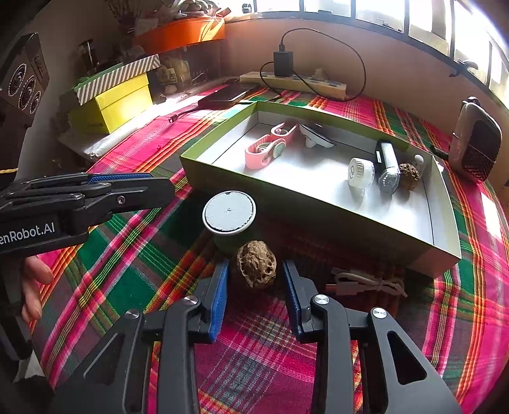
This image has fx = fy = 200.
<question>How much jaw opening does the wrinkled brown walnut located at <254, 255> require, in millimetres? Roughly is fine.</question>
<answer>~22 mm.</answer>
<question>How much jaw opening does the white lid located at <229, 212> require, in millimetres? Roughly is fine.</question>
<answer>~34 mm.</answer>
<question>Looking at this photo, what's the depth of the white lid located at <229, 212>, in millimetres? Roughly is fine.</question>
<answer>~119 mm.</answer>
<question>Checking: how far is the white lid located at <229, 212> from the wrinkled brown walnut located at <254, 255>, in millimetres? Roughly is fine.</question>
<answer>~31 mm.</answer>
